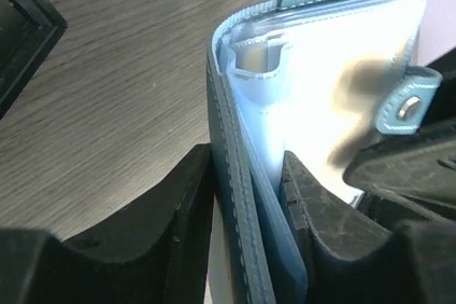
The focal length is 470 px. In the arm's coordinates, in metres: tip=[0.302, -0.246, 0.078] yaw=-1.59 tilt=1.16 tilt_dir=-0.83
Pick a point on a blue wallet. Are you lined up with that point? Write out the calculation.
Blue wallet: pixel (317, 86)
Going straight down, the gripper lands at: (97, 126)
Error right in the picture ≈ 0.010 m
Error up in the picture ≈ 0.022 m
Picture right, in the arm's axes = (cos(yaw), sin(yaw)) = (cos(-1.59), sin(-1.59)) = (-0.019, -1.000)
Picture up, in the arm's axes = (-sin(yaw), cos(yaw)) = (1.000, -0.019)
Move = error right × picture right + error up × picture up = 0.010 × (-0.019, -1.000) + 0.022 × (1.000, -0.019) = (0.022, -0.010) m
New position = tip + move = (0.302, -0.246) + (0.022, -0.010) = (0.324, -0.256) m
Length of the move = √(0.022² + (-0.010)²) = 0.024 m
Lined up (within 0.02 m)? 0.024 ≥ 0.02, so no
